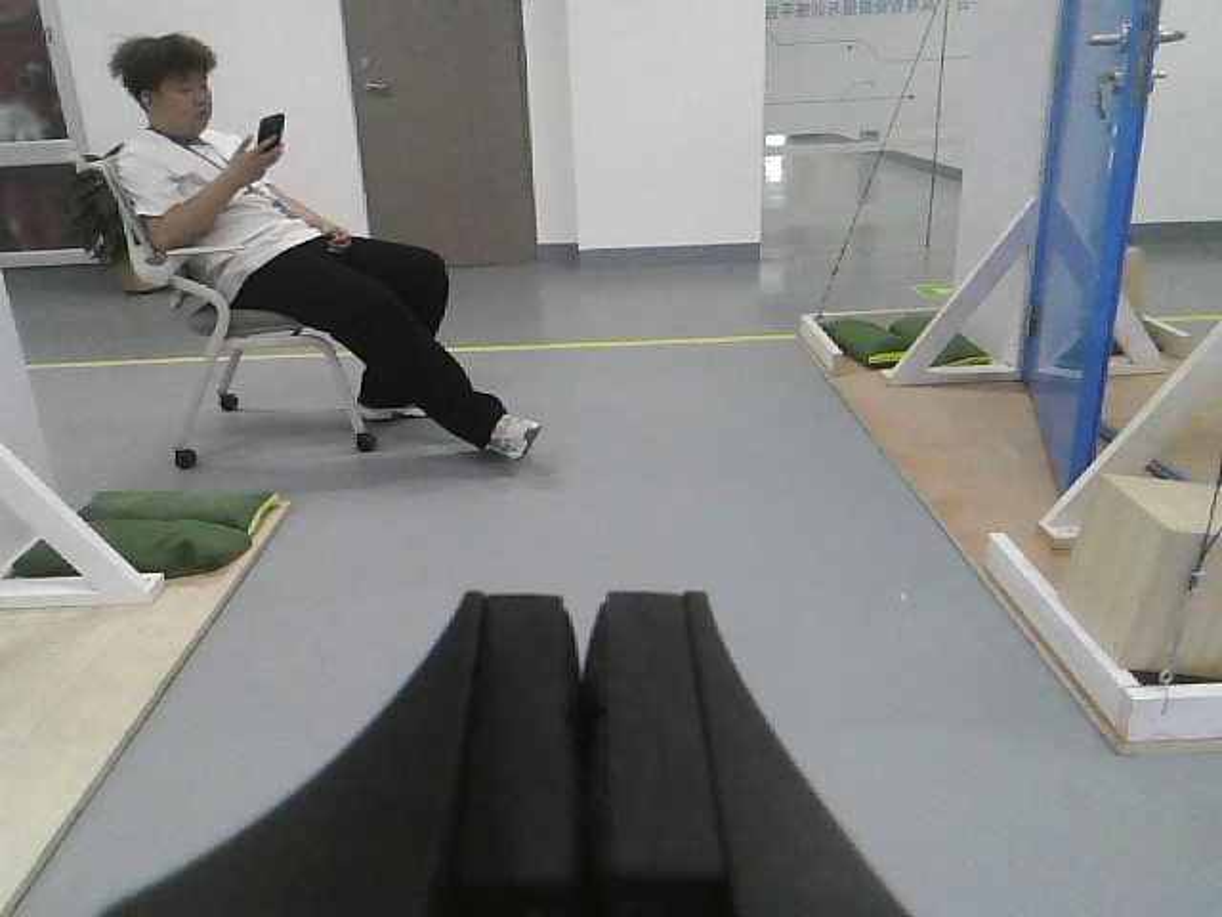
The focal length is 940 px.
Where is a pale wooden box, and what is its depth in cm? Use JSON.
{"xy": [1142, 526], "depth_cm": 142.8}
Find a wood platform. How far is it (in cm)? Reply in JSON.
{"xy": [86, 673], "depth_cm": 169.1}
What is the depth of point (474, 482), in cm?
244.9
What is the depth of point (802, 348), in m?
3.448
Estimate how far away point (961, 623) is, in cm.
174.7
